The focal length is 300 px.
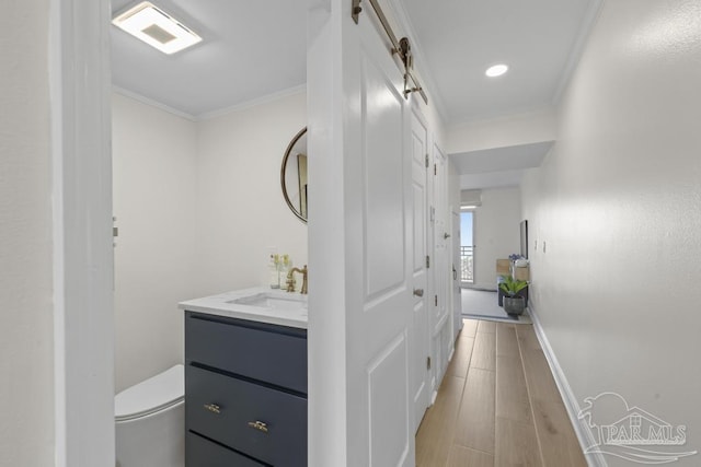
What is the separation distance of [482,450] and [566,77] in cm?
255

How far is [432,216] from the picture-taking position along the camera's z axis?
2260mm

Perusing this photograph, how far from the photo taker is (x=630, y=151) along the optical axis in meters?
1.19

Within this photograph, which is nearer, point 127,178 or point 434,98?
point 127,178

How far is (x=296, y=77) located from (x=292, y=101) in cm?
18

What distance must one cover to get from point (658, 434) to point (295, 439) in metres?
1.29

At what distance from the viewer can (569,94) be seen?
2.15 meters

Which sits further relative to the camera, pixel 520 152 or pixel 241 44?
pixel 520 152

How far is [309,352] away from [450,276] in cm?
254

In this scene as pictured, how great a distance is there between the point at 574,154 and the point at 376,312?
192 centimetres

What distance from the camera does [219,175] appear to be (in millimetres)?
2373

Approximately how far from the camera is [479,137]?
2.89 metres

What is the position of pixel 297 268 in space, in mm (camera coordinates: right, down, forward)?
(-360, 238, 2010)

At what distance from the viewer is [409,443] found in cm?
145

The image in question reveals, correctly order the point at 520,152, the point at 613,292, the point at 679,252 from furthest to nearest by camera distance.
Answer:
the point at 520,152, the point at 613,292, the point at 679,252

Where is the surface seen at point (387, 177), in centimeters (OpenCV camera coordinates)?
(15, -23, 121)

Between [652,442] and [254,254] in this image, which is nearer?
[652,442]

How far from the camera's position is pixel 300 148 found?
2086 mm

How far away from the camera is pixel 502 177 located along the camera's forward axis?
19.7 feet

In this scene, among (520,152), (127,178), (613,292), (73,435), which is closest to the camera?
(73,435)

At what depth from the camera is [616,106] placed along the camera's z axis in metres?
1.32

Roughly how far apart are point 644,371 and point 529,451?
978 mm

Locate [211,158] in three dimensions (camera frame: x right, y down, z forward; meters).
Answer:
(-1.13, -0.61, 2.41)
